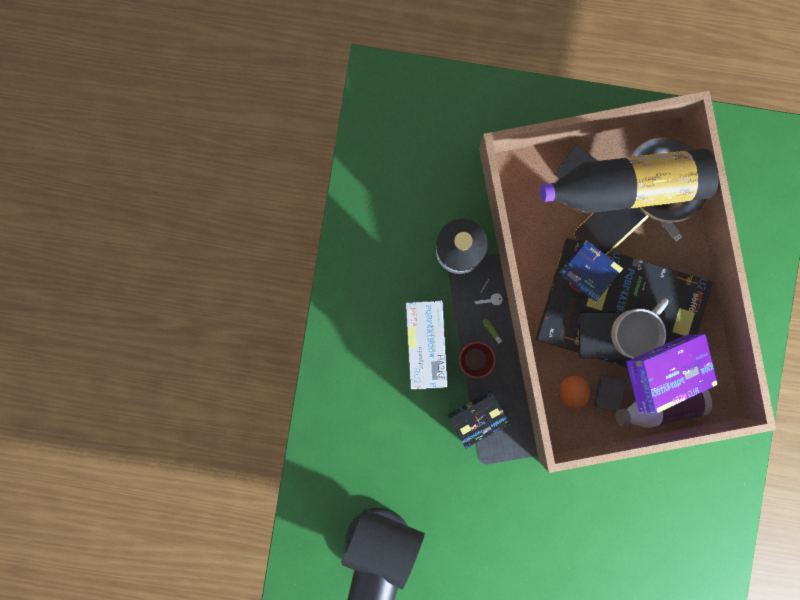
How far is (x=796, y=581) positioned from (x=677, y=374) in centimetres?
110.5

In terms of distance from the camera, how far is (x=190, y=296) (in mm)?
3604

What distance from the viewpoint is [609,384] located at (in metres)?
2.86

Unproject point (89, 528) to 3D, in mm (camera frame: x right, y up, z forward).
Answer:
(-720, -530, 3593)

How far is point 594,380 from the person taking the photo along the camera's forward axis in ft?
9.53

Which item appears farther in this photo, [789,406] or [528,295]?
[789,406]

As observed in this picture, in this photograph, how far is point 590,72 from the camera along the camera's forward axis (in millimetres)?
3604

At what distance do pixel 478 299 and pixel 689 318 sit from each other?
0.39 m

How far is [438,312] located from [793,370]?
48.04 inches

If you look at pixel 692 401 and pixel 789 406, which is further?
pixel 789 406

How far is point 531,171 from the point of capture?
9.571ft

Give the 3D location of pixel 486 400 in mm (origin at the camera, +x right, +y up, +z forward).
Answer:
(153, -178, 2745)

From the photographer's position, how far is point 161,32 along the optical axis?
3.62m

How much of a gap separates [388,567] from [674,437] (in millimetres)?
654

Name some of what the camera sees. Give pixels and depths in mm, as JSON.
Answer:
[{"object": "bottle", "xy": [636, 181], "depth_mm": 2645}]

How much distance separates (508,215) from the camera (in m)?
2.92

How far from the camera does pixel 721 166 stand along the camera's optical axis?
2.70 metres
